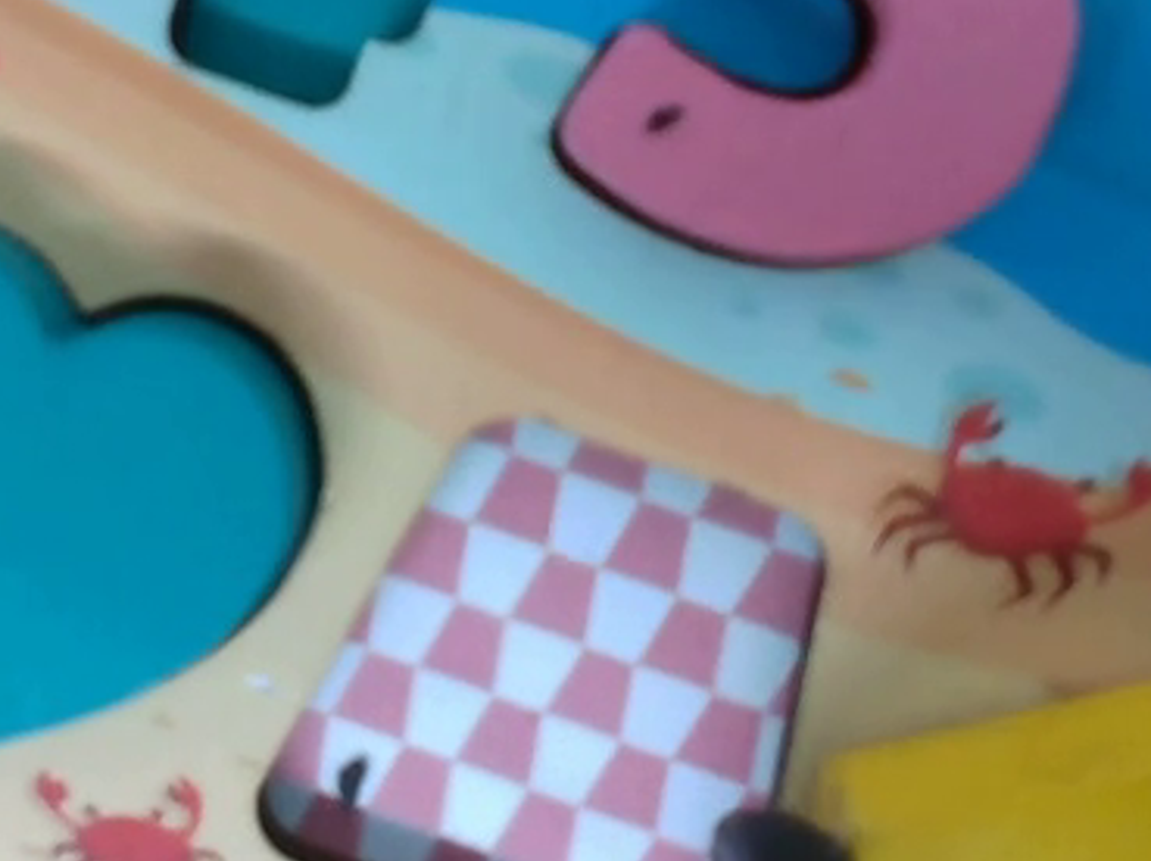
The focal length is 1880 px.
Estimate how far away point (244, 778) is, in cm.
12.5
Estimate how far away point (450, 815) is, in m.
0.124
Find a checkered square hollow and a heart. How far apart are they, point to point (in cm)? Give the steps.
Checkered square hollow: at (559, 690), depth ≈ 12.2 cm
Heart: at (32, 503), depth ≈ 11.6 cm
Offset in the image plane ≈ 3.5 cm
Depth offset = 12.2 − 11.6 = 0.6 cm
Distance = √(offset in the image plane² + depth offset²) = √(3.5² + 0.6²) = 3.6 cm
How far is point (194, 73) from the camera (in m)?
0.116
